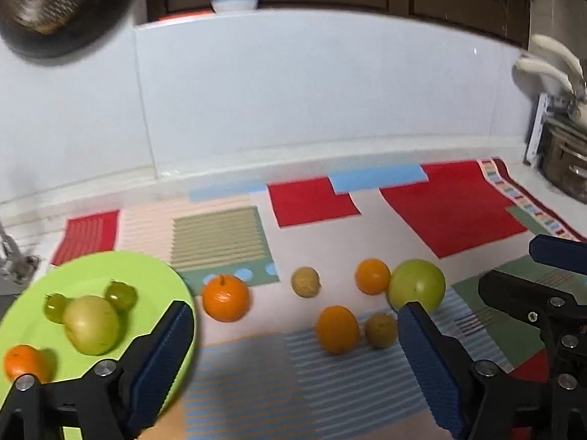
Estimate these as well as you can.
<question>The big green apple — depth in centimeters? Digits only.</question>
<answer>23.1</answer>
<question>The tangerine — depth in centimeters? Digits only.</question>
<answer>23.9</answer>
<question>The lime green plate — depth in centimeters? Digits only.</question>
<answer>25.2</answer>
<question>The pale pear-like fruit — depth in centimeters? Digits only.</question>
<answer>19.3</answer>
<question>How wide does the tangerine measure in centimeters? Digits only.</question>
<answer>4.1</answer>
